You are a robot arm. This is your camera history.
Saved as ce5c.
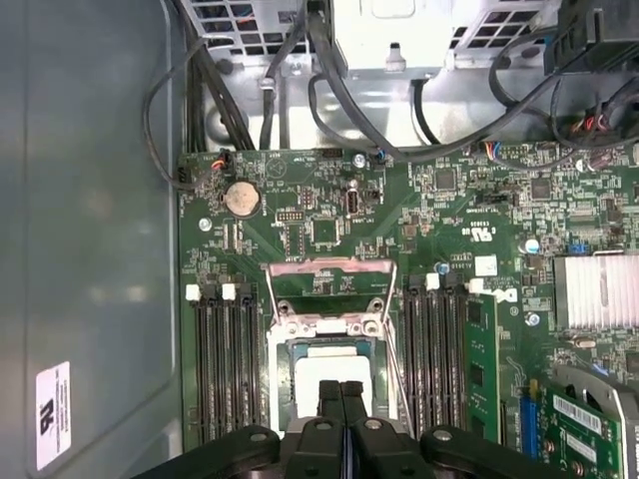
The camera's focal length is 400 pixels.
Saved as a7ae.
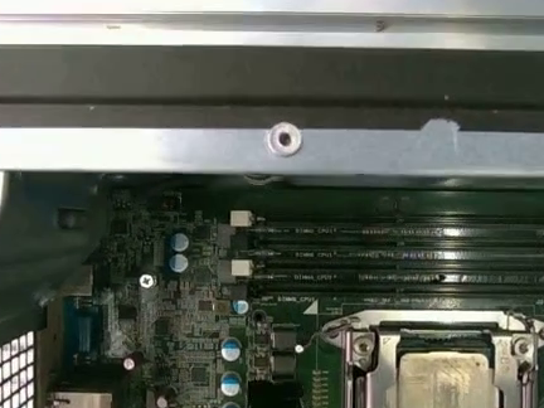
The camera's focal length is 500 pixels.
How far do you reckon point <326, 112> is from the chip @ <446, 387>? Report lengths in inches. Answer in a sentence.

The 3D distance between point <326, 112> and the chip @ <446, 387> comes to 7.1 in.

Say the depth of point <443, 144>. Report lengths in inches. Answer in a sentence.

From the lens, point <443, 144> is about 3.0 in away.

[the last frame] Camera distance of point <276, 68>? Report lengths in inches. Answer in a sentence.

Point <276, 68> has a depth from the camera of 2.9 in.

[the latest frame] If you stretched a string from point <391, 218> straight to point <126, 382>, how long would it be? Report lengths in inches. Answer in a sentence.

distance from point <391, 218> to point <126, 382> is roughly 5.3 in

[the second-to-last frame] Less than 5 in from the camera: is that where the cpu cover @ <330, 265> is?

no

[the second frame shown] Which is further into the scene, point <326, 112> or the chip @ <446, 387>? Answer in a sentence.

From the camera's viewpoint, the farther of point <326, 112> and the chip @ <446, 387> is the chip @ <446, 387>.

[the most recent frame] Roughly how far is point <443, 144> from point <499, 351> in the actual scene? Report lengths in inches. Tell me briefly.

Straight-line distance, point <443, 144> to point <499, 351>: 6.9 in.

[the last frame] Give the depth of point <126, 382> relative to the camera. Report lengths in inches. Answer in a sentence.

Point <126, 382> appears at a camera distance of 8.3 in.

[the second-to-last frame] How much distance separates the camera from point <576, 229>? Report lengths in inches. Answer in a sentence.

Point <576, 229> sits 9.4 in from the camera.

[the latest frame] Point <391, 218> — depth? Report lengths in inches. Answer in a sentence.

The image puts point <391, 218> at a depth of 8.8 in.

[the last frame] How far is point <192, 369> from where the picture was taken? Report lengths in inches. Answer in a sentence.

The distance from the camera to point <192, 369> comes out to 8.6 in.

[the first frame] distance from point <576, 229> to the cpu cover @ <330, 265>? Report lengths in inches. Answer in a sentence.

The estimated distance from the cpu cover @ <330, 265> to point <576, 229> is 5.9 in.

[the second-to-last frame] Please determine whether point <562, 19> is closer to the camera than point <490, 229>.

yes

